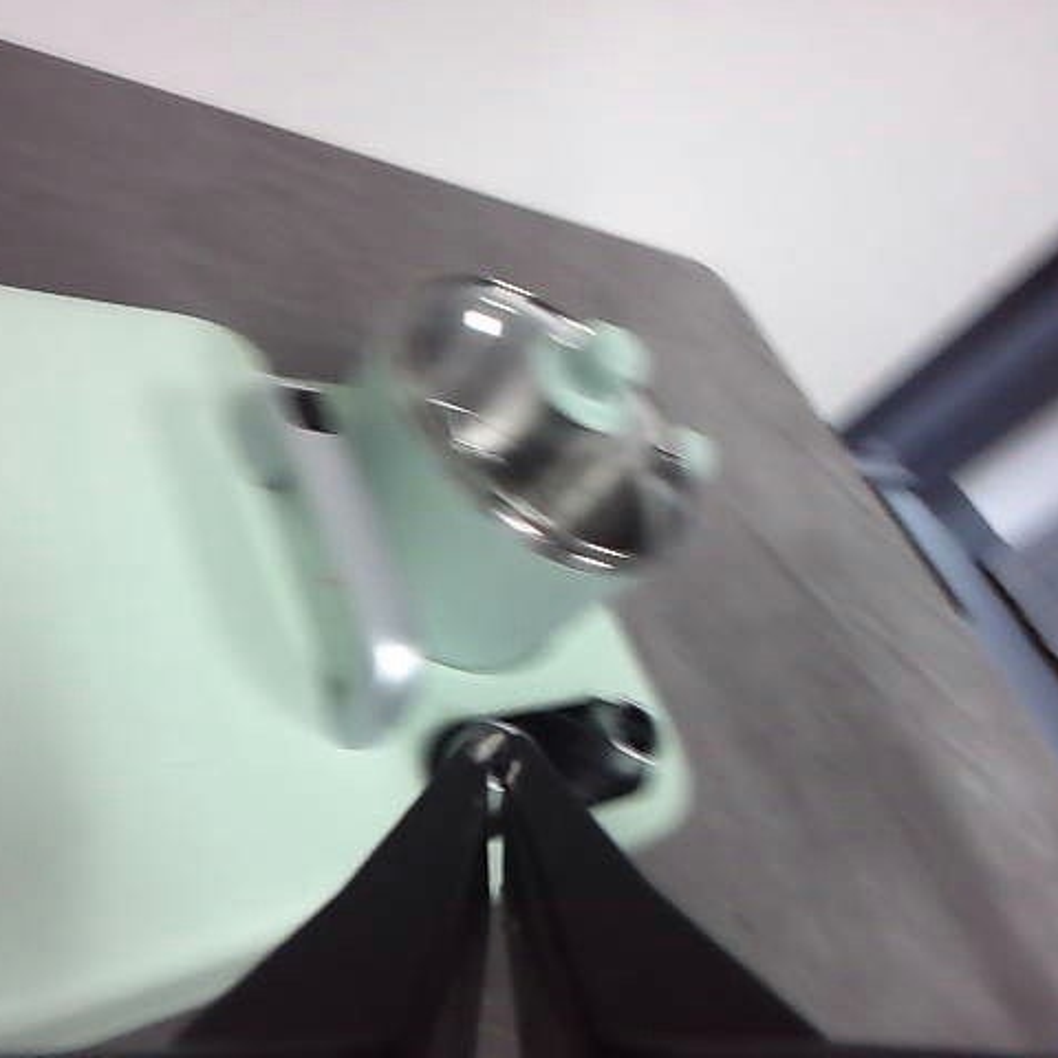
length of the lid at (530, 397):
15 cm
